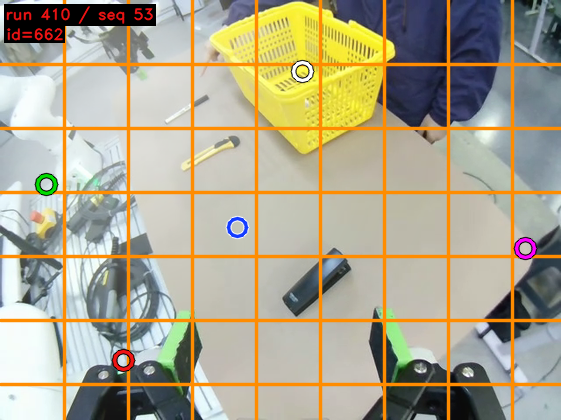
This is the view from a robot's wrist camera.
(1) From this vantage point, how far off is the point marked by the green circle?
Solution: 228.2 centimeters
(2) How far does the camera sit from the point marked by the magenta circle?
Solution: 45.6 centimeters
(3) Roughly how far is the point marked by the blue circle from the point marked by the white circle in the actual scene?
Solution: 48.0 centimeters
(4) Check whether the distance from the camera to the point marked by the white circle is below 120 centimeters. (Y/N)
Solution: Y
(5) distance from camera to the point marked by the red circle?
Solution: 62.7 centimeters
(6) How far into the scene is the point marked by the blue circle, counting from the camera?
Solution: 58.9 centimeters
